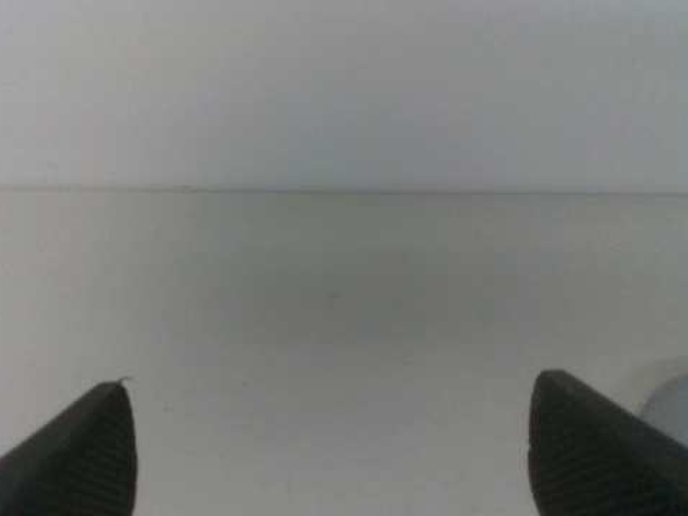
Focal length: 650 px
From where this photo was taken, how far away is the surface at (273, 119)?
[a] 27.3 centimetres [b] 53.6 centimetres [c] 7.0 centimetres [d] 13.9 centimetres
b
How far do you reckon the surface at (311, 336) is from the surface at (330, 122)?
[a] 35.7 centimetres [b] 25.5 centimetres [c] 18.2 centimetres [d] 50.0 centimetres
c
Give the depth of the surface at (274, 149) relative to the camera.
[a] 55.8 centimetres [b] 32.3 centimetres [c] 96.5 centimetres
a
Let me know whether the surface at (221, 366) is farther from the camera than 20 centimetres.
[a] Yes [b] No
a
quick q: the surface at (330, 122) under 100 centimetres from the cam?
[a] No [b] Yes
b
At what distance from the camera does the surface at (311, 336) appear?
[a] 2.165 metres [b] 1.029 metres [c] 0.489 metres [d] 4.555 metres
c
